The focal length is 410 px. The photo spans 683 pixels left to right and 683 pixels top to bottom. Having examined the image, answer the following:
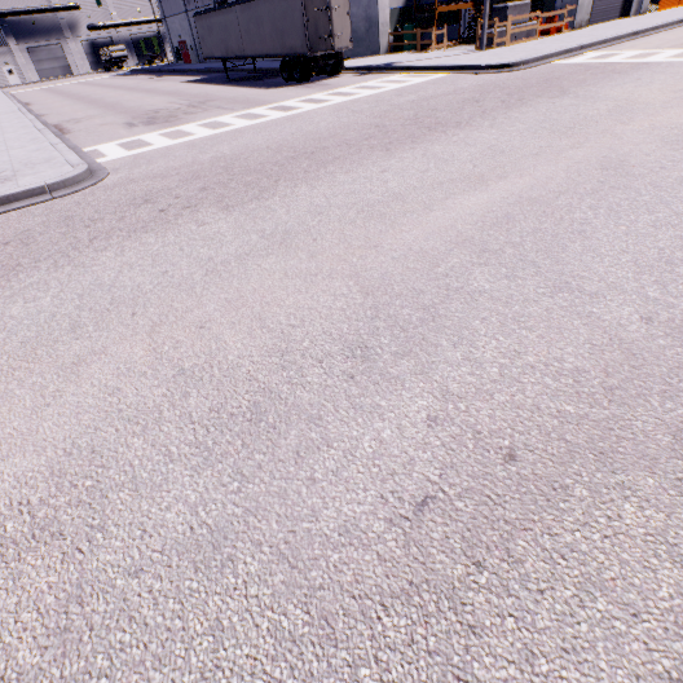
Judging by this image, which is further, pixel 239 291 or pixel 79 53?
pixel 79 53

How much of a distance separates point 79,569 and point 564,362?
370 centimetres

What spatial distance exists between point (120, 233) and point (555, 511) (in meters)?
7.09

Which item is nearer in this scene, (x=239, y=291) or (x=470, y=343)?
(x=470, y=343)

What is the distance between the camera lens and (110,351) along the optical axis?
418 centimetres

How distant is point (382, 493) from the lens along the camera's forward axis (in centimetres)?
270

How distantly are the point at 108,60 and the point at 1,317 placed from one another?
77976 mm

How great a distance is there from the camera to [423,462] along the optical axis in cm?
285

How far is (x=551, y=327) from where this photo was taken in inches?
149

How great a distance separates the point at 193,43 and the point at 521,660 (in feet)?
195

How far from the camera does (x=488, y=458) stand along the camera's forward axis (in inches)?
111

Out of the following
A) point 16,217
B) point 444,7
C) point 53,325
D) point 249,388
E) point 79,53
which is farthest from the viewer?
point 79,53

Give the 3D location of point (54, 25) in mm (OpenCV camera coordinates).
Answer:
(-45152, -49897, 61008)

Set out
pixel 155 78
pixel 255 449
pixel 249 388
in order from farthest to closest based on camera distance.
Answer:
pixel 155 78 → pixel 249 388 → pixel 255 449

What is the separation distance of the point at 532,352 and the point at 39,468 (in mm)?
4010

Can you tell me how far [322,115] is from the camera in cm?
1304

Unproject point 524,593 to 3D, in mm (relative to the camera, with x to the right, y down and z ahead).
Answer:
(927, 1271, 2215)

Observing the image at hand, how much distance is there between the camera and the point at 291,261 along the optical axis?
5.30 meters

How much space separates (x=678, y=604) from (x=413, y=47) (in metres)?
31.3

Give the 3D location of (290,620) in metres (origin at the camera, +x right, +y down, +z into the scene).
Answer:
(-0.27, 1.43, 2.21)

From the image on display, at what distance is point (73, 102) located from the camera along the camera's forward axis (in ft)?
88.5

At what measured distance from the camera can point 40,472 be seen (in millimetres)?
3080

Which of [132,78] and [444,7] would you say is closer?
[444,7]
